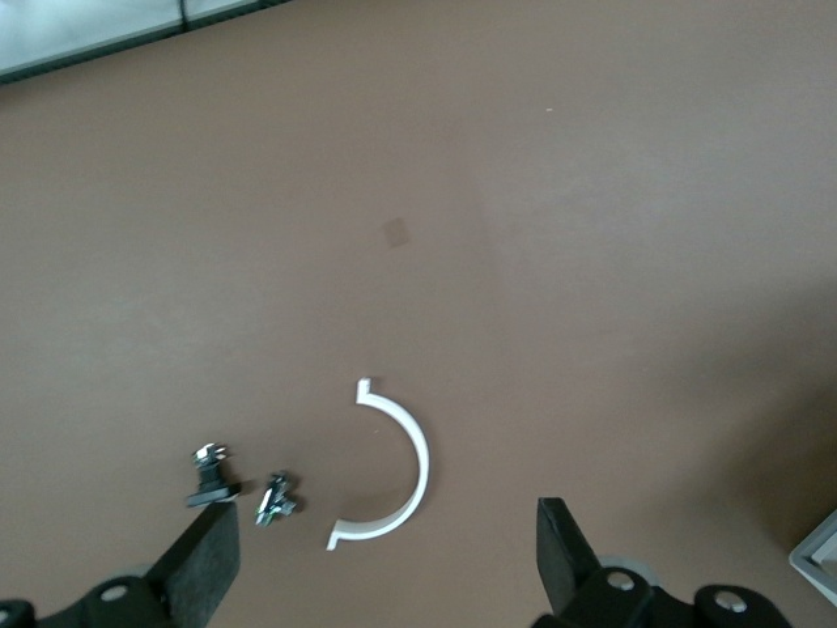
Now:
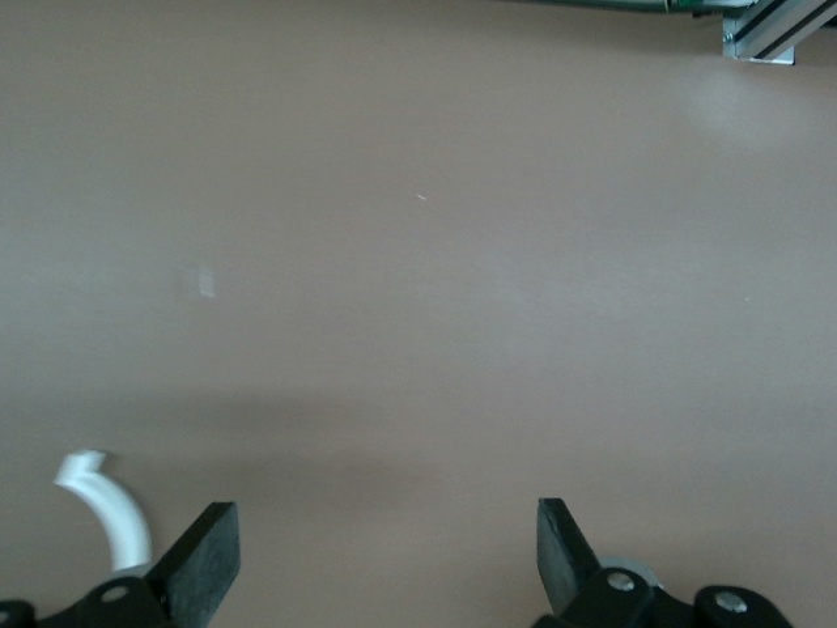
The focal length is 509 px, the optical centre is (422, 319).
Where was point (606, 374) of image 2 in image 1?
[743, 203]
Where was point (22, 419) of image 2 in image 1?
[306, 370]
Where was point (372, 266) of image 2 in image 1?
[526, 176]
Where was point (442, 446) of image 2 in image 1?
[624, 300]
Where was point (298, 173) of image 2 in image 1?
[447, 122]
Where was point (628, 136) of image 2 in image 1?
out of view
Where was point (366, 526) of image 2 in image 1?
[583, 378]
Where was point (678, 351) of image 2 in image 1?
[801, 164]
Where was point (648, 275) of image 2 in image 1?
[756, 109]
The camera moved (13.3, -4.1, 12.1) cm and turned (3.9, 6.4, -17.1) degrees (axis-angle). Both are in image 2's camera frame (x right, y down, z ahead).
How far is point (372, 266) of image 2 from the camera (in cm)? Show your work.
Same point in image 1: (526, 176)
Lens distortion: small
Without the rotation = (526, 176) rotated by (-3.9, -6.4, 17.1) degrees = (498, 242)
Shift in x = 498 - 372 = 126 px
Pixels from centre = 498 - 422 = 76 px
Depth = (focal length * move right - pixels from centre * move ahead) / shift = (509 * 13.3 - 76 * 12.1) / 126 = (6769.7 - 919.6) / 126 = 5850.1 / 126 = 46.4 cm
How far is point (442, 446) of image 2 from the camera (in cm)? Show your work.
Same point in image 1: (624, 300)
Lens distortion: small
Without the rotation = (624, 300) rotated by (-3.9, -6.4, 17.1) degrees = (554, 384)
Shift in x = 554 - 442 = 112 px
Pixels from centre = 554 - 422 = 132 px
Depth = (focal length * move right - pixels from centre * move ahead) / shift = (509 * 13.3 - 132 * 12.1) / 112 = (6769.7 - 1597.2) / 112 = 5172.5 / 112 = 46.2 cm
